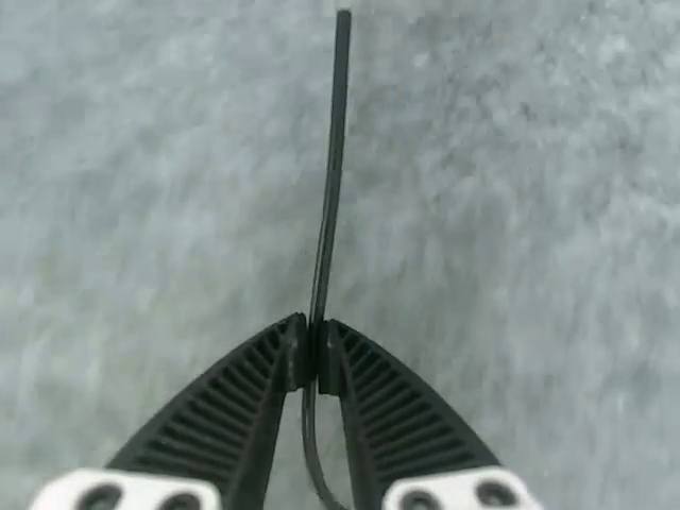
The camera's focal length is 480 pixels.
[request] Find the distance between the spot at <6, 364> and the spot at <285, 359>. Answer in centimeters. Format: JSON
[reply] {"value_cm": 8.1}
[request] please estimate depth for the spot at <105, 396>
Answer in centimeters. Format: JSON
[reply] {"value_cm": 13.3}
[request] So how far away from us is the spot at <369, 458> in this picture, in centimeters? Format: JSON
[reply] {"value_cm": 8.5}
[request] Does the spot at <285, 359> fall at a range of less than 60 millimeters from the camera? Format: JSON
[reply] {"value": false}
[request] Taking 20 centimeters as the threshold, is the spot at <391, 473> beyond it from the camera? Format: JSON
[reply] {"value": false}
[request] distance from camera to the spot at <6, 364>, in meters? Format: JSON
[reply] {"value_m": 0.131}
